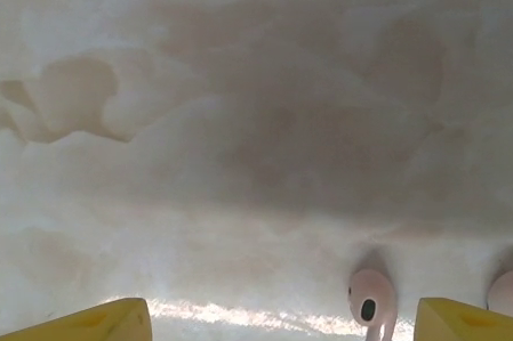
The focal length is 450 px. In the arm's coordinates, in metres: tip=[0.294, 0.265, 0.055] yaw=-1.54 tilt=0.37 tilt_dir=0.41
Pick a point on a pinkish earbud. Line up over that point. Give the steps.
Pinkish earbud: at (373, 297)
Going straight down, the gripper lands at: (302, 249)
Gap right in the picture ≈ 0.021 m
Gap up in the picture ≈ -0.009 m
Picture right, in the arm's axes = (cos(yaw), sin(yaw)) = (cos(-1.54), sin(-1.54)) = (0.031, -1.000)
Picture up, in the arm's axes = (-sin(yaw), cos(yaw)) = (1.000, 0.031)
Move = gap right × picture right + gap up × picture up = 0.021 × (0.031, -1.000) + (-0.009) × (1.000, 0.031) = (-0.008, -0.021) m
Target = tip + move = (0.294, 0.265) + (-0.008, -0.021) = (0.286, 0.244) m
Length of the move = √((-0.008)² + (-0.021)²) = 0.022 m
Already lined up (within 0.02 m)? 0.022 ≥ 0.02, so no
